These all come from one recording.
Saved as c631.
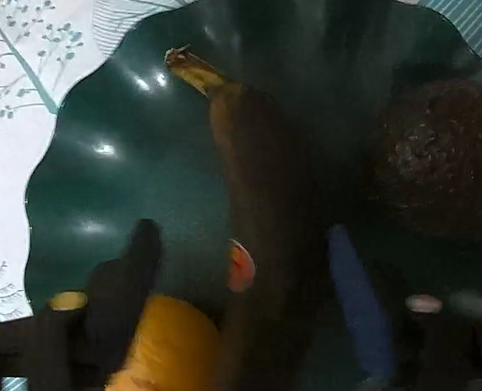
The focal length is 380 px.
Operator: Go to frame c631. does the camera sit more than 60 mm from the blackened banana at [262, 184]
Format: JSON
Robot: {"answer": true}
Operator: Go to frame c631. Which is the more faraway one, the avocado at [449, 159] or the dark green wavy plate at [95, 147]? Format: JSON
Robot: {"answer": "dark green wavy plate"}
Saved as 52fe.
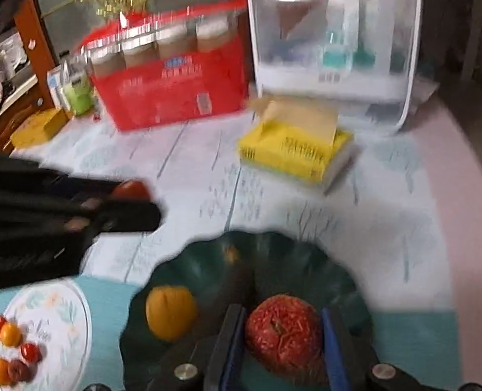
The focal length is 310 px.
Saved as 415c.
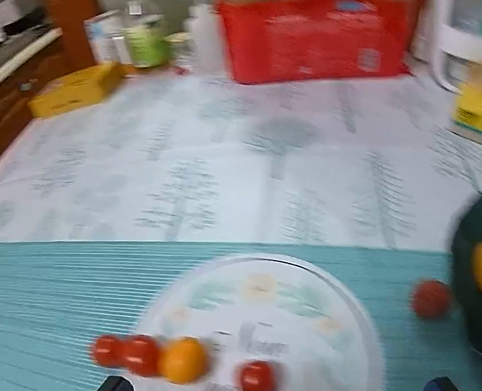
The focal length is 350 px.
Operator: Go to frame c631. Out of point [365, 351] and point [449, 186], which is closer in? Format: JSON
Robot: {"answer": "point [365, 351]"}
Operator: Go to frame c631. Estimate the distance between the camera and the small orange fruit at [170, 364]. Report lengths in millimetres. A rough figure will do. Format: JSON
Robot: {"answer_mm": 124}
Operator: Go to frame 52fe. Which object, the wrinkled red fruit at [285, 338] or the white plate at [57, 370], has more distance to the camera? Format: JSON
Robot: {"answer": "white plate"}
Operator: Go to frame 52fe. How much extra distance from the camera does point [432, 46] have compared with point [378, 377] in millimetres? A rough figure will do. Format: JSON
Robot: {"answer_mm": 2199}
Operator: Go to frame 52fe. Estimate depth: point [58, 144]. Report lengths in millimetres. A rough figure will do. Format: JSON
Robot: {"answer_mm": 661}
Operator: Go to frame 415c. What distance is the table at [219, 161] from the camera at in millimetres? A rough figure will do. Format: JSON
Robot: {"answer_mm": 417}
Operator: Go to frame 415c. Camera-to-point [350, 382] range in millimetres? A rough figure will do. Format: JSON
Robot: {"answer_mm": 213}
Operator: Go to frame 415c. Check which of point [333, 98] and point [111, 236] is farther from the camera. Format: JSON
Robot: {"answer": "point [333, 98]"}
